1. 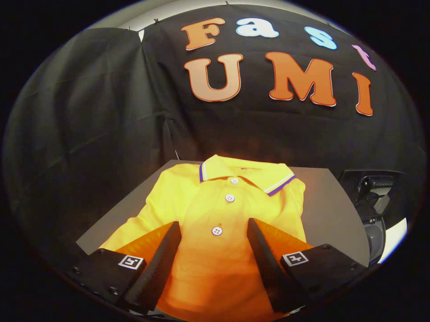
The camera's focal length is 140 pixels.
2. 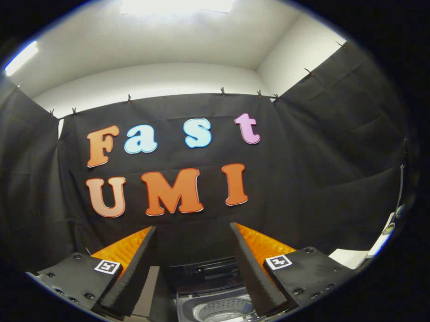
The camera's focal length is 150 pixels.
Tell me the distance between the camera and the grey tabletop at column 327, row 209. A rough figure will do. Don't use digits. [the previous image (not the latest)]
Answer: One hundred ninety-four millimetres.
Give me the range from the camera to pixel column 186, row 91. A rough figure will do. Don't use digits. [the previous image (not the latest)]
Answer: Seven hundred twenty-one millimetres.
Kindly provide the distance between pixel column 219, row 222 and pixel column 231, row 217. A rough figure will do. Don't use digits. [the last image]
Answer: Eighty-seven millimetres.
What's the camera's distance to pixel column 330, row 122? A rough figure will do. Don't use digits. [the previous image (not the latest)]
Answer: Five hundred fifty-four millimetres.
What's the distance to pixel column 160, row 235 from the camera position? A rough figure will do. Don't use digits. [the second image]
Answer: Seven hundred eighty-nine millimetres.
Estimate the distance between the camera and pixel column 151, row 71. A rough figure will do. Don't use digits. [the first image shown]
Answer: Six hundred thirty-four millimetres.
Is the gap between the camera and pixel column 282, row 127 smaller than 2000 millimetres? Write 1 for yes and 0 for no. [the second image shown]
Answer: 1
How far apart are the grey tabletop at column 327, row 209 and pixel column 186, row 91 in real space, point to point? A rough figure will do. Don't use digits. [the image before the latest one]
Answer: Eight hundred fifty-six millimetres.
